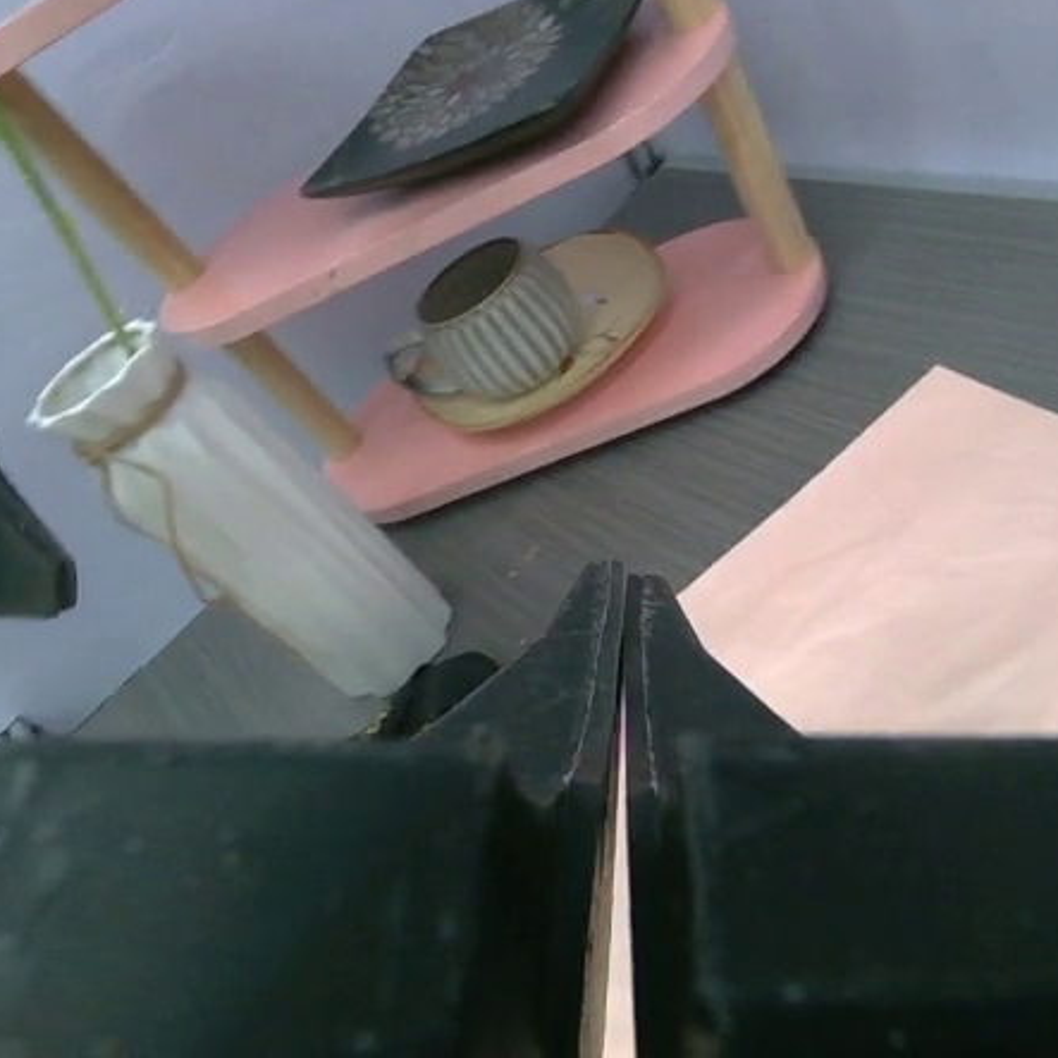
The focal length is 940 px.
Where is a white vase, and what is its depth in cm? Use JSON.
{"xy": [197, 474], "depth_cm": 43.5}
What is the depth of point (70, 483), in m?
0.691
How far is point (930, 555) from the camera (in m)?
0.446
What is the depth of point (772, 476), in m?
0.527
